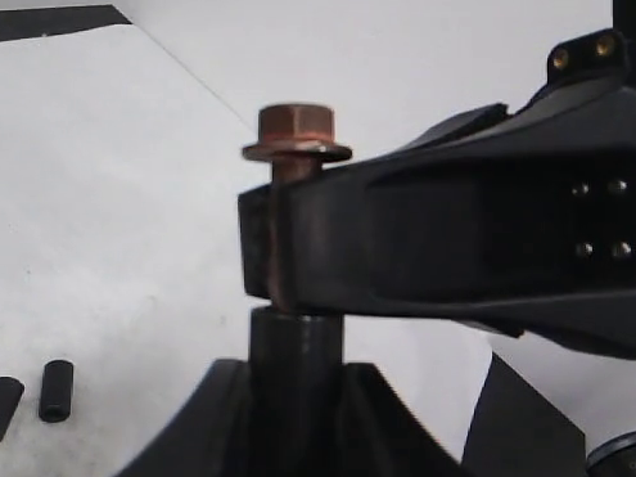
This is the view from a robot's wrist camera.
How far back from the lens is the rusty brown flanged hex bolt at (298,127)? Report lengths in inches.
4.3in.
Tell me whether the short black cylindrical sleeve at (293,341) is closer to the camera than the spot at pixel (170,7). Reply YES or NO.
YES.
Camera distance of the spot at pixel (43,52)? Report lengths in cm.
62.6cm.
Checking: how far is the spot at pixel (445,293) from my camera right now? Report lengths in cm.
11.4cm.
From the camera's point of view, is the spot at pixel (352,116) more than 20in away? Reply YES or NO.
YES.
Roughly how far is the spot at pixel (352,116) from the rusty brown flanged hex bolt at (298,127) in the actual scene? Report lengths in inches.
24.7in.
